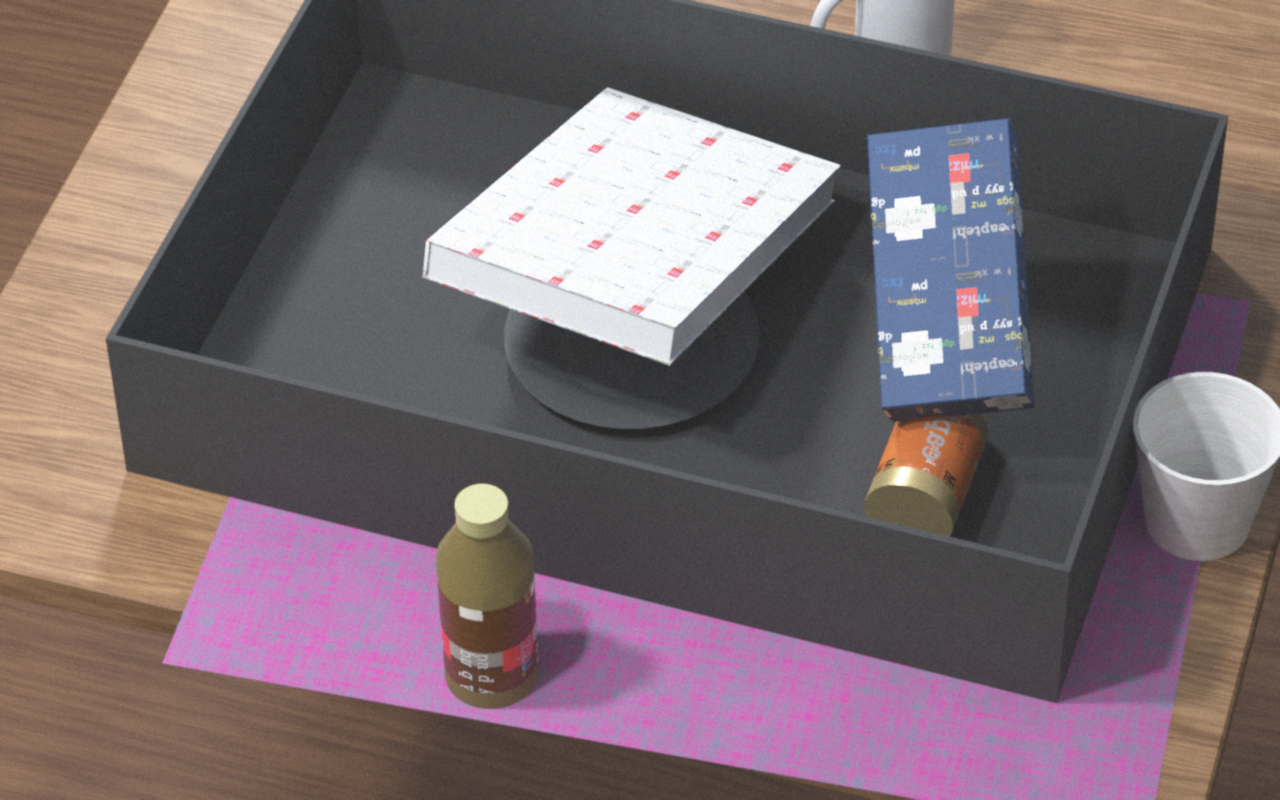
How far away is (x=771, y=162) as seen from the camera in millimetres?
2631

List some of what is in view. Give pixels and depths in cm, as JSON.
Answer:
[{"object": "book", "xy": [632, 224], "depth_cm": 254.1}, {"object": "cup", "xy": [1204, 461], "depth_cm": 251.6}]

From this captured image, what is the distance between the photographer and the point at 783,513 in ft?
7.781

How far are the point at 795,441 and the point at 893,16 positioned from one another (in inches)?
12.84

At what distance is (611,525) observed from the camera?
243.1 cm

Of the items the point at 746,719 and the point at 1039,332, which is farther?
the point at 1039,332

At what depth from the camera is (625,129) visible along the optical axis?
2.646 m

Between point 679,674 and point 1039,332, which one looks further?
point 1039,332

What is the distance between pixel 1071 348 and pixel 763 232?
0.717ft

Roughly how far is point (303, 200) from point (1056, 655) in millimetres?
636

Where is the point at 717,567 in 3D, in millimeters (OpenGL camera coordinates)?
(46, -100, -2427)

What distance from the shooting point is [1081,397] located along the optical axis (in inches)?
101.50

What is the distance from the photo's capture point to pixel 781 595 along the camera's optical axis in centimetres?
242.6

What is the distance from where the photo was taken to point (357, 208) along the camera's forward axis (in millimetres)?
2703

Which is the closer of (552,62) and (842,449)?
(842,449)

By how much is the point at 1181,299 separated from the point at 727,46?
0.349 m

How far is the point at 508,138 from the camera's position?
2.747 m

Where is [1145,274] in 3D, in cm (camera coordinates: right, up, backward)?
(32.9, 8.2, -265.2)
